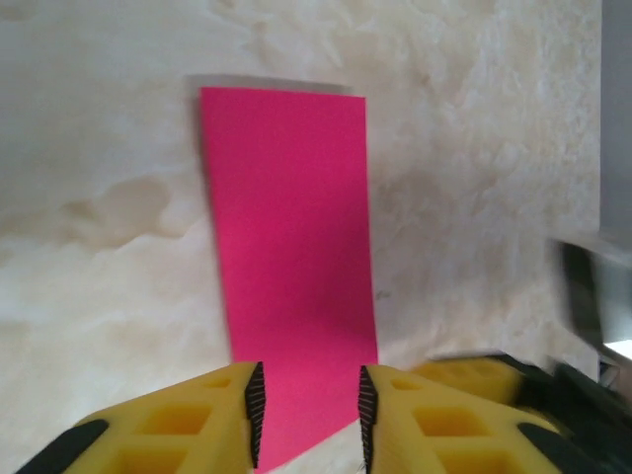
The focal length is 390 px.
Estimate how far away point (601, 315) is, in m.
0.143
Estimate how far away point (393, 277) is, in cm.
26.0
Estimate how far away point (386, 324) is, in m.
0.258
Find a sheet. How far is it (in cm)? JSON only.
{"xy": [291, 248], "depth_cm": 20.8}
